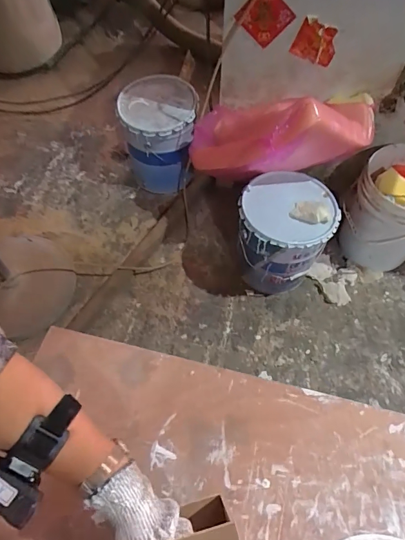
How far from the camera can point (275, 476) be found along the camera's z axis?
0.455 meters

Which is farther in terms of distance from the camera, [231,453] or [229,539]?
[231,453]

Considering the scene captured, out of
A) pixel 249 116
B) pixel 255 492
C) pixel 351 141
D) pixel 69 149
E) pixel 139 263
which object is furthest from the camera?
pixel 69 149

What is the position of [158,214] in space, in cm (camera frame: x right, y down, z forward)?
(-18.4, -22.9, 157.5)

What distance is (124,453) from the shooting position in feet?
1.225

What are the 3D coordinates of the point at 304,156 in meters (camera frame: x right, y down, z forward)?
(0.295, -0.331, 1.101)

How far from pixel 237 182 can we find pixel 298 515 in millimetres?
1360

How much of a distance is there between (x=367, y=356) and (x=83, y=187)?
132.6cm

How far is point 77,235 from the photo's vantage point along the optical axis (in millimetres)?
1520

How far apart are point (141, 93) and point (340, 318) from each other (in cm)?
115.7

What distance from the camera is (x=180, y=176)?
1580mm

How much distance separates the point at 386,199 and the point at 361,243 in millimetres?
198

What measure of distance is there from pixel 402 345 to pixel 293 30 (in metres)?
1.035

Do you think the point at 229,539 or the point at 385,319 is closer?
the point at 229,539

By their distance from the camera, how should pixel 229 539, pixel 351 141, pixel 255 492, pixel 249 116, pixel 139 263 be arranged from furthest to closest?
pixel 139 263, pixel 249 116, pixel 351 141, pixel 255 492, pixel 229 539

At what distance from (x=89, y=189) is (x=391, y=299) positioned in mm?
1306

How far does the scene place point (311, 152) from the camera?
1.083m

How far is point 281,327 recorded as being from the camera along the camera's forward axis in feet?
4.274

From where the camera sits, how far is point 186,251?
4.912ft

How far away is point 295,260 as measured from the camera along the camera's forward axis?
117.4cm

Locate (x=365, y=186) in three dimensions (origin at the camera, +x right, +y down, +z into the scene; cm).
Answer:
(54.7, -28.0, 126.9)

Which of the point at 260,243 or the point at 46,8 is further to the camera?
the point at 46,8

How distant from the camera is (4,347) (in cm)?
34.7
